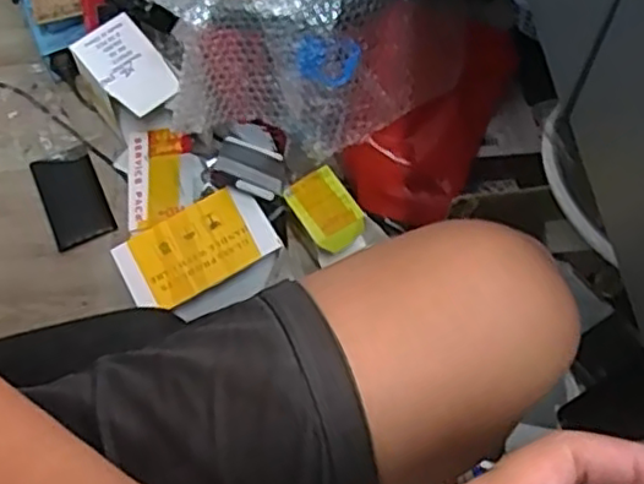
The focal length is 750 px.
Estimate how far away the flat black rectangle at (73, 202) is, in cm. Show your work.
Endpoints: (56, 158), (89, 241)
Real size ≈ 13.4 cm
Size in pixels = √((89 − 56)² + (241 − 158)²) = 89 px
Distance = focal length × real size / size in pixels = 750 × 13.4 / 89 = 112.9 cm
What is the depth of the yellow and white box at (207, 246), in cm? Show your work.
Endpoints: (131, 296), (270, 222)
Real size ≈ 20.3 cm
Size in pixels = √((270 − 131)² + (296 − 222)²) = 157 px
Distance = focal length × real size / size in pixels = 750 × 20.3 / 157 = 97.0 cm
